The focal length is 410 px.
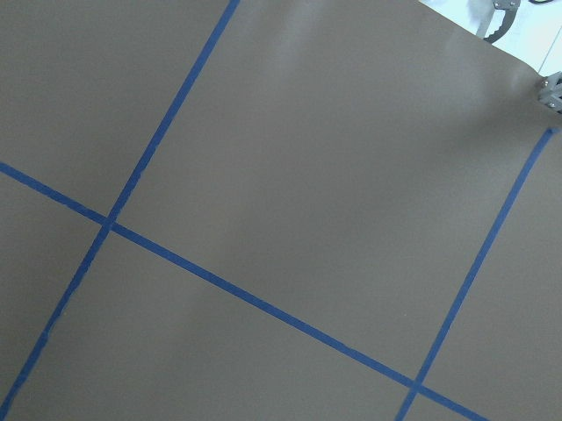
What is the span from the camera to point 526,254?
49.1cm

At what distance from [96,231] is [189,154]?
132 mm

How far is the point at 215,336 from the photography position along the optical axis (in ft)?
1.507

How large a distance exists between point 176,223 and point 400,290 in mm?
269

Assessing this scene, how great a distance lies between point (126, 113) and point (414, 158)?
0.332 m

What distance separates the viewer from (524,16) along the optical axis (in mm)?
565

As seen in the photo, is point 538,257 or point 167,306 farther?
point 538,257

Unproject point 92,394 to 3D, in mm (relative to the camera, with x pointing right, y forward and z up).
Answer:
(-208, 448, -200)

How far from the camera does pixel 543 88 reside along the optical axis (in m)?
0.483

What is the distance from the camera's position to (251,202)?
0.464 metres

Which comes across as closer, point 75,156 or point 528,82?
point 75,156

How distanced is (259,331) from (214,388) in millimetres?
80

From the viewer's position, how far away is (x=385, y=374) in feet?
1.560

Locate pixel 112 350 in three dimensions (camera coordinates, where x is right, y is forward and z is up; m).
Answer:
(-0.186, 0.450, -0.152)

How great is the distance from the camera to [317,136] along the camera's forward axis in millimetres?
470

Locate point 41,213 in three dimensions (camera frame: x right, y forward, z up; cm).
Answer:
(-26.1, 44.4, -0.1)

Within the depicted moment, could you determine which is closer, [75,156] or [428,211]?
[75,156]

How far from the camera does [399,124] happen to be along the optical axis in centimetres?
47.8

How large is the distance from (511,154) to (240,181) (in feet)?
1.068

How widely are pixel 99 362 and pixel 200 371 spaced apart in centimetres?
11.0

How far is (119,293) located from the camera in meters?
0.451
